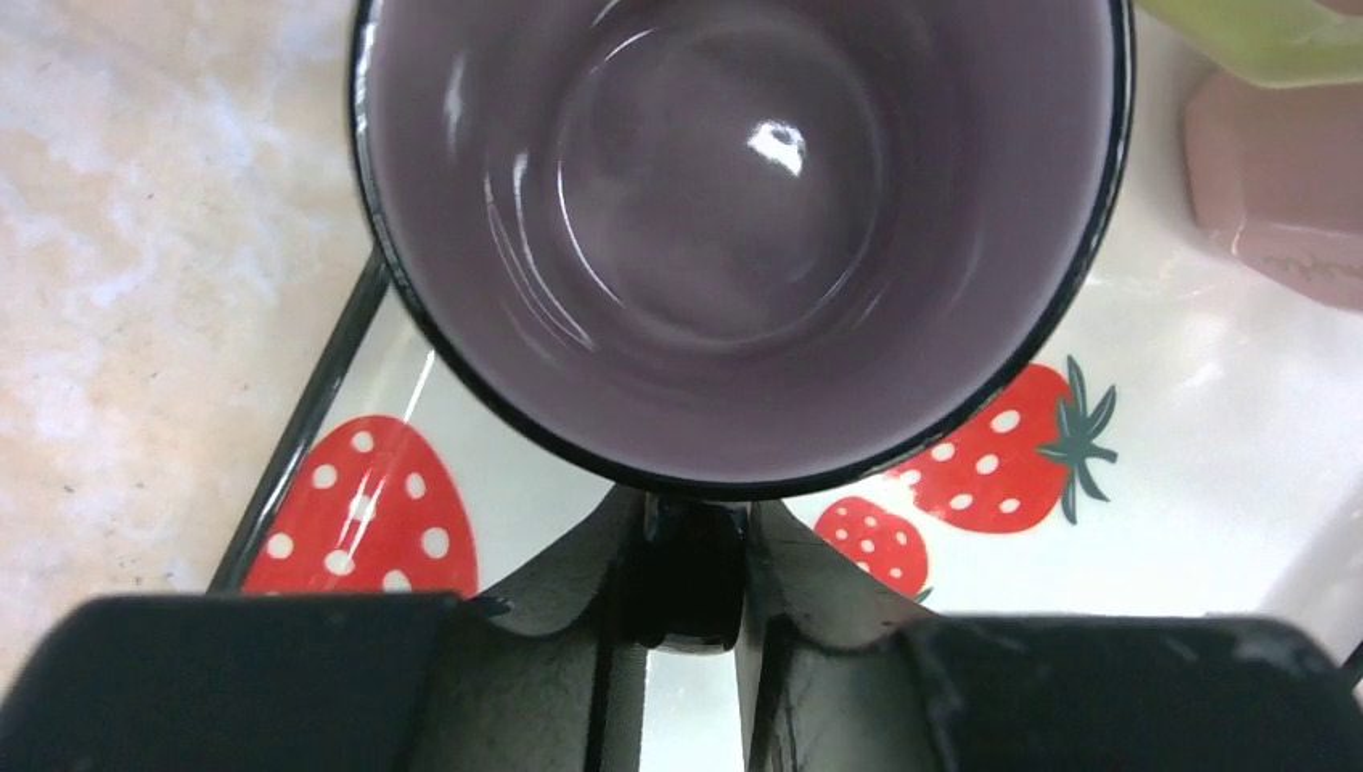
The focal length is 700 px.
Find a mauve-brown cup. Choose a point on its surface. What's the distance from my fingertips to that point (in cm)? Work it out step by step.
Where the fingertips would meet: pixel (693, 476), depth ~ 14.9 cm
Mauve-brown cup: pixel (740, 209), depth ~ 13.2 cm
Forward = object depth - fingertip depth = 13.2 - 14.9 = -1.7 cm
Right of the fingertips ~ 0.9 cm
Down from the fingertips ~ -5.3 cm
Total distance = sqrt(forward**2 + right**2 + down**2) = sqrt((-1.7)**2 + 0.9**2 + (-5.3)**2) = 5.6 cm
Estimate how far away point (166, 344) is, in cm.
16.9
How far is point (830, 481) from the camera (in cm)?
8.6
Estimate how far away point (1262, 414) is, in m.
0.180
